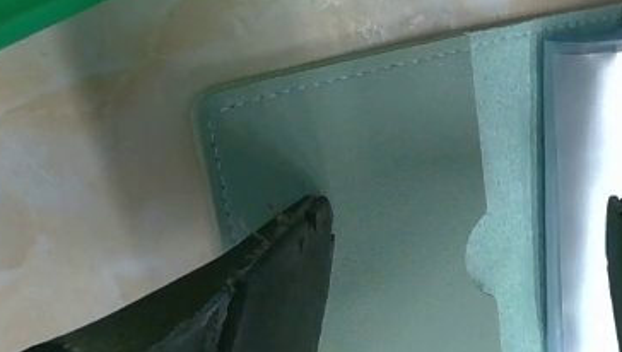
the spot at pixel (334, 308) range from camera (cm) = 16.7
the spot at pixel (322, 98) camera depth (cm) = 14.9
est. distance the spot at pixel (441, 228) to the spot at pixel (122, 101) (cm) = 7.5
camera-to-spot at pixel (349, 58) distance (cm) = 14.8
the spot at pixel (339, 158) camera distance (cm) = 15.4
